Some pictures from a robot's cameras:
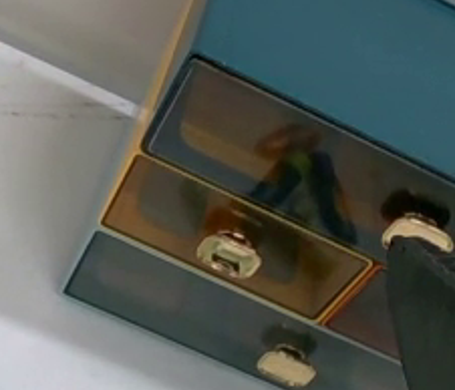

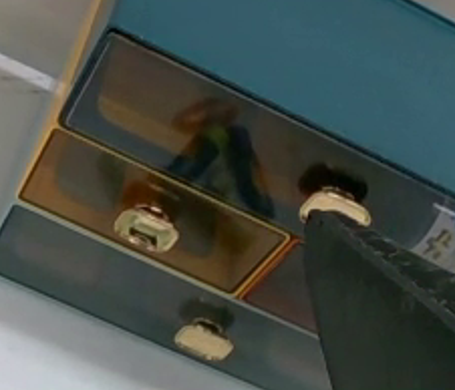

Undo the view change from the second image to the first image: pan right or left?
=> right
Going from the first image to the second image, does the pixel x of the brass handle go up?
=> no
